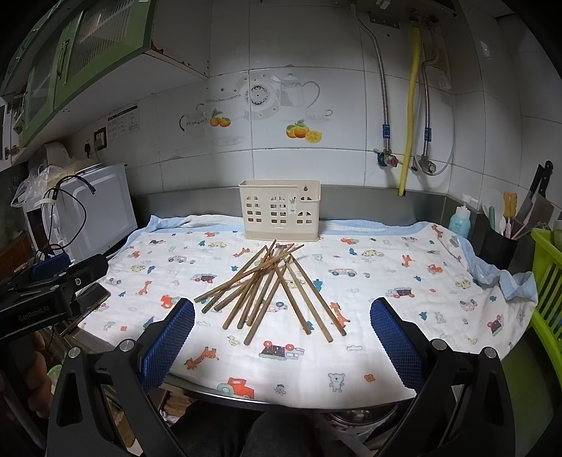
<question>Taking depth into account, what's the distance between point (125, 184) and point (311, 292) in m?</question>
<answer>0.654 m</answer>
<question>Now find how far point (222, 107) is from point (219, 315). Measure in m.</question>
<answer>0.551 m</answer>
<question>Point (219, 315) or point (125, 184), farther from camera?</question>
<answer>point (125, 184)</answer>
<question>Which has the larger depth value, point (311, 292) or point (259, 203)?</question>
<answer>point (259, 203)</answer>
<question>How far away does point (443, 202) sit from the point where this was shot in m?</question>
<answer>0.561 m</answer>
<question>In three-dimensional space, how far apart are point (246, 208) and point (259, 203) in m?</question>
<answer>0.039 m</answer>
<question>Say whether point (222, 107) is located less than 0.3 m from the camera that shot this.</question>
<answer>nope</answer>
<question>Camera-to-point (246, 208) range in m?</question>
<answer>0.526 m</answer>
